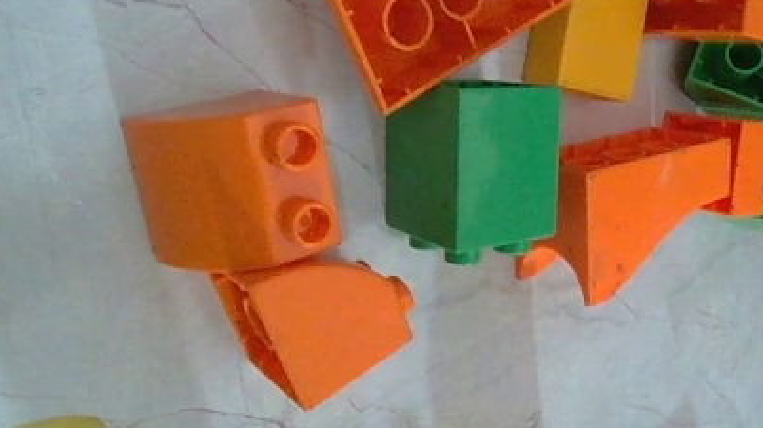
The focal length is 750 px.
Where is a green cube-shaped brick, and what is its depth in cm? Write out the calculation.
Location: (474, 149)
Opposite edges: (473, 80), (473, 261)
Apparent size = 261 − 80 = 181 px
True size ≈ 4.3 cm
Depth = focal length × true size ÷ apparent size = 750 × 4.3 ÷ 181 = 17.8 cm
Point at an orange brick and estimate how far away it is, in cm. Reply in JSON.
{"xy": [233, 174], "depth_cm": 14.4}
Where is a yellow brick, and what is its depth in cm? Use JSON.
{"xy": [583, 50], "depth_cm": 21.1}
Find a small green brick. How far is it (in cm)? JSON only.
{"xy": [735, 78], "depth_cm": 25.6}
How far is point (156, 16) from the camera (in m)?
0.155
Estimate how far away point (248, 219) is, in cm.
14.6
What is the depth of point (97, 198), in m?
0.153
